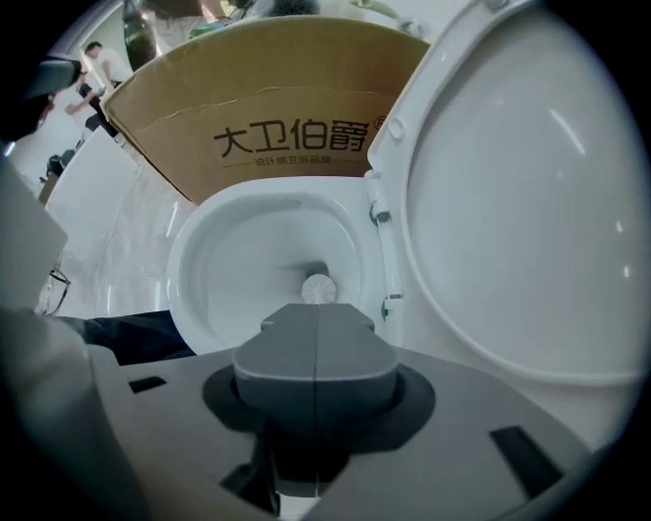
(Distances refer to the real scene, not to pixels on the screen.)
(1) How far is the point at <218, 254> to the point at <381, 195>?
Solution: Just about 13.8 in.
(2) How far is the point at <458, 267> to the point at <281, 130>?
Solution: Just about 15.0 in.
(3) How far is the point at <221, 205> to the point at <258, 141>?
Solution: Just about 6.6 in.
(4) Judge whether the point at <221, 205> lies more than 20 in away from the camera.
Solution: No.
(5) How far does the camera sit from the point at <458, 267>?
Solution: That's 4.4 in.
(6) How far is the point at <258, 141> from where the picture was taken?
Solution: Somewhere near 10.9 in.
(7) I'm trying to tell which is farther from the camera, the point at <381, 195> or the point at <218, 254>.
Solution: The point at <218, 254>, it's more distant.
